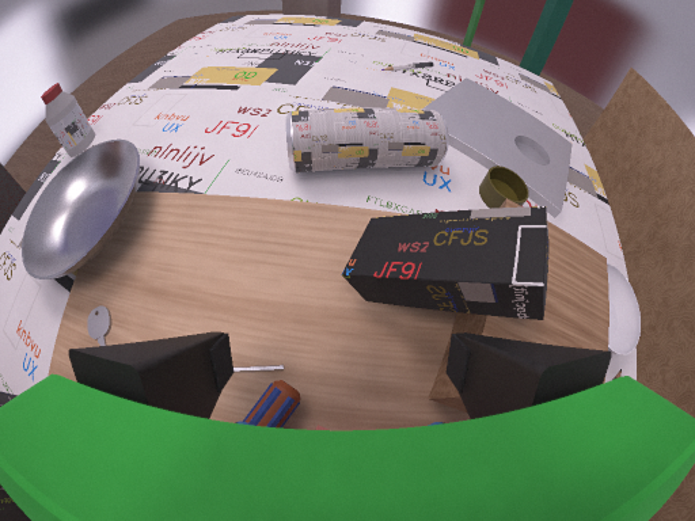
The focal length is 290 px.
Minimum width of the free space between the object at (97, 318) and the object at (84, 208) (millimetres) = 35
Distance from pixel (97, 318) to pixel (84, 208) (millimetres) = 134
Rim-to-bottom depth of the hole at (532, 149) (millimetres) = 11
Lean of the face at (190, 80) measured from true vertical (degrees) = 90
